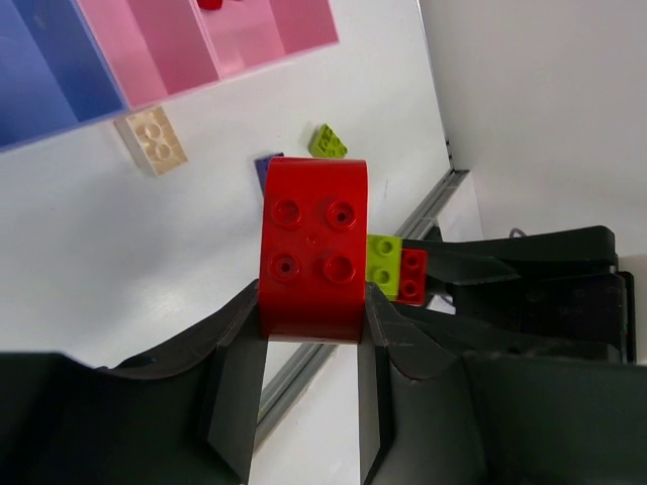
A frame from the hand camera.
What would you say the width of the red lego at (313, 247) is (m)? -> about 0.031 metres
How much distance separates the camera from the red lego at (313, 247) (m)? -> about 0.119 metres
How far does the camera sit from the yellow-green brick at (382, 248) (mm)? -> about 213 millimetres
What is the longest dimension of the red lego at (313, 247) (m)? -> about 0.057 metres
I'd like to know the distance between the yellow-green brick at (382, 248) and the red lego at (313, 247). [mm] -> about 100 millimetres
